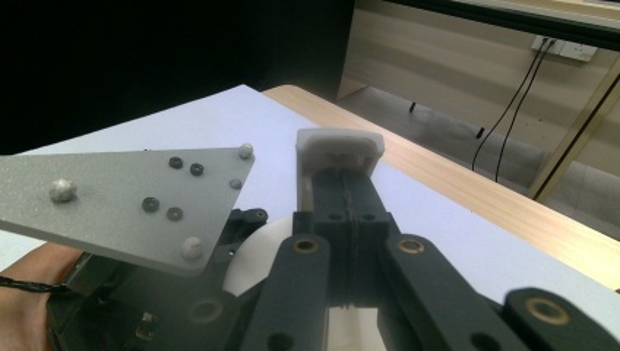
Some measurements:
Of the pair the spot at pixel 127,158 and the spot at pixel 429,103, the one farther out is the spot at pixel 429,103.
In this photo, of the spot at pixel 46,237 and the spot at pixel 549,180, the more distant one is the spot at pixel 549,180.
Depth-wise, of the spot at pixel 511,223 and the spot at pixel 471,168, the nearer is the spot at pixel 511,223.
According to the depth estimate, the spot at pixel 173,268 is 3.0 in from the camera.
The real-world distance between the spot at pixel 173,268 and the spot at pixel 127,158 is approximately 1.9 in.
